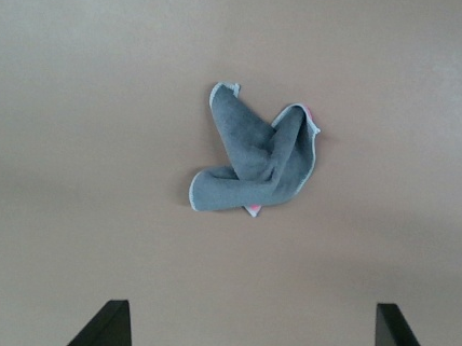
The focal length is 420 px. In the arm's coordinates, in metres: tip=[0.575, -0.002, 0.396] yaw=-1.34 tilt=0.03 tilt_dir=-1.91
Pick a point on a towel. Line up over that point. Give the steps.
Towel: at (271, 155)
Spot straight below the gripper: (264, 172)
Error right in the picture: about 0.009 m
Error up in the picture: about 0.020 m
Picture right, in the arm's axes = (cos(yaw), sin(yaw)) = (cos(-1.34), sin(-1.34)) = (0.229, -0.973)
Picture up, in the arm's axes = (-sin(yaw), cos(yaw)) = (0.973, 0.229)
Move = error right * picture right + error up * picture up = 0.009 * (0.229, -0.973) + 0.020 * (0.973, 0.229) = (0.022, -0.004) m
Goal = tip + move = (0.575, -0.002) + (0.022, -0.004) = (0.597, -0.006) m
Length of the move = sqrt(0.022^2 + (-0.004)^2) = 0.022 m
Lined up before moving (within 0.02 m)? 0.022 >= 0.02, so no
